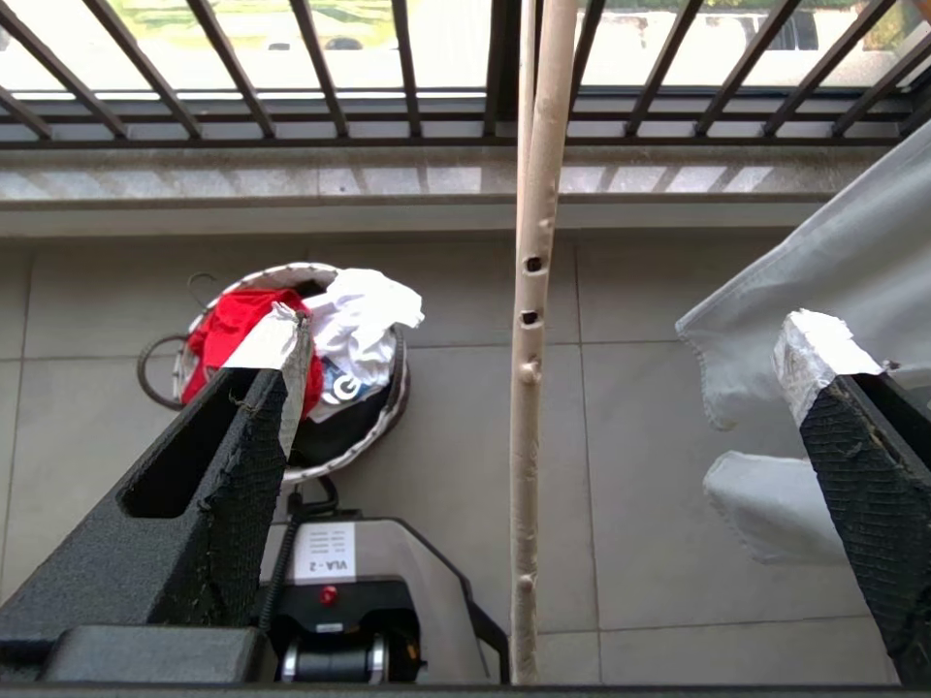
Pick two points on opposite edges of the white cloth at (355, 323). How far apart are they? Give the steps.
Real size: about 16.3 cm
Endpoints: (333, 363), (383, 274)
Apparent size = sqrt((383 - 333)^2 + (363 - 274)^2) = 102 px
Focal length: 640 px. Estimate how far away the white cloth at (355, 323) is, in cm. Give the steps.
Distance from the camera = focal length * real size / apparent size = 640 * 16.3 / 102 = 102.3 cm
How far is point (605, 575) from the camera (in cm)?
130.2
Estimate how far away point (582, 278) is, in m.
1.357
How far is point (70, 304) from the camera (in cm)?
133.8
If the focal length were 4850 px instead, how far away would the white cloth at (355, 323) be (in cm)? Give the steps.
Distance from the camera = focal length * real size / apparent size = 4850 * 16.3 / 102 = 775.0 cm
